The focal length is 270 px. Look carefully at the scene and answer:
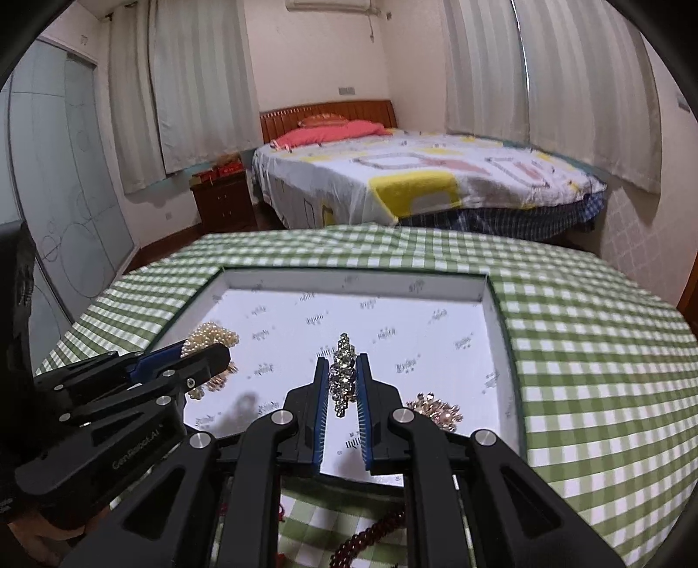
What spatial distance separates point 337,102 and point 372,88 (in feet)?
1.502

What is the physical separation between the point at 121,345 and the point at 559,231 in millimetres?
1347

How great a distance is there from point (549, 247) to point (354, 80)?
2.656 m

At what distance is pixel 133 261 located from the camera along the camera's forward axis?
182.9 centimetres

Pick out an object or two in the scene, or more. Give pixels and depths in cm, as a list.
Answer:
- white-lined tray [349, 280]: 29.5 cm

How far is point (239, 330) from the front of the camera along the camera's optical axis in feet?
0.913

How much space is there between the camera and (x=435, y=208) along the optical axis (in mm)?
523

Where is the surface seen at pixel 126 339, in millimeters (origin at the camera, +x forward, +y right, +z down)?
(290, -307, 56)

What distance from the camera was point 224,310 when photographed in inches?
12.19

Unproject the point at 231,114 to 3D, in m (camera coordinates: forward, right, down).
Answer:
(1.730, -0.923, -1.567)

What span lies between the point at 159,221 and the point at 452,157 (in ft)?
7.967

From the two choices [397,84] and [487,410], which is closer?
[487,410]

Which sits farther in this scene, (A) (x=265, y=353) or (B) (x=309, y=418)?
(A) (x=265, y=353)

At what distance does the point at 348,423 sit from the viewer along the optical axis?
180 mm

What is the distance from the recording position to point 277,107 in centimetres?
192.4

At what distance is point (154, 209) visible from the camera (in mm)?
1923

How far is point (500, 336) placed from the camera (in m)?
0.194

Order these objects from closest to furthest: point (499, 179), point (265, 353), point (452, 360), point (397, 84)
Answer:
point (452, 360)
point (265, 353)
point (499, 179)
point (397, 84)
